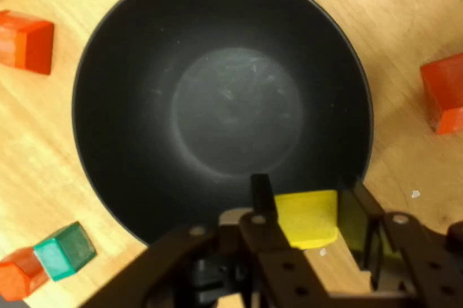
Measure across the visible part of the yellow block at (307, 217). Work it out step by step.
True span: about 2.3 cm
Edge pixels: (305, 192), (311, 248)
Apparent span = sqrt((311 - 305)^2 + (248 - 192)^2) = 56 px
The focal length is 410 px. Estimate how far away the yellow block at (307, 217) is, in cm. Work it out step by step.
Depth = focal length * true span / apparent span = 410 * 2.3 / 56 = 16.8 cm
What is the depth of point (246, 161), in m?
0.286
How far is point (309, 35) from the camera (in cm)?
22.4
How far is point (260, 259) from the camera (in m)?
0.099
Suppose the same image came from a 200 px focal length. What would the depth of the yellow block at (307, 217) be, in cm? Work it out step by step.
Depth = focal length * true span / apparent span = 200 * 2.3 / 56 = 8.2 cm
